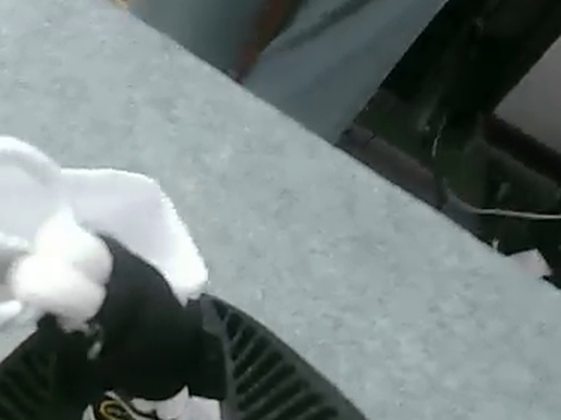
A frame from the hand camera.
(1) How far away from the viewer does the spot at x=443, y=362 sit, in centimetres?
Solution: 42.1
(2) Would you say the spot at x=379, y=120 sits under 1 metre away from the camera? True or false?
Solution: false
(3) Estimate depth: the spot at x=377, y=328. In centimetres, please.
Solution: 41.7
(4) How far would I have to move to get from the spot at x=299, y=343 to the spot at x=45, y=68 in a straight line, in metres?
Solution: 0.242
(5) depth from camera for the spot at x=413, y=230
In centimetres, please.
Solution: 47.7
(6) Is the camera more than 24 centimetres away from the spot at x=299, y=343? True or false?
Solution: true
